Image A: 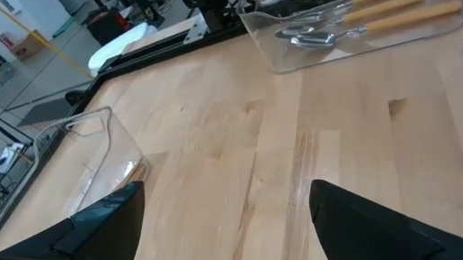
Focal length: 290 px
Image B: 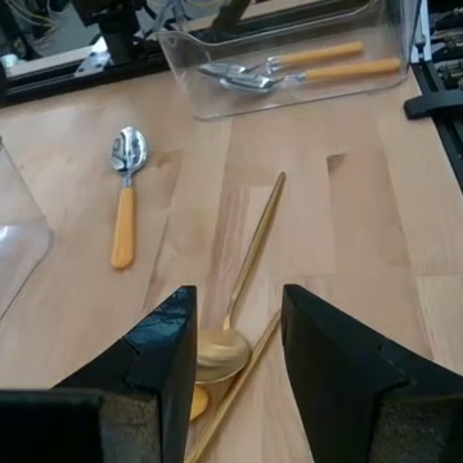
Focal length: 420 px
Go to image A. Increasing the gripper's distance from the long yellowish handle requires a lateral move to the left.
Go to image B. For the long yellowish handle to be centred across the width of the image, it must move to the right.
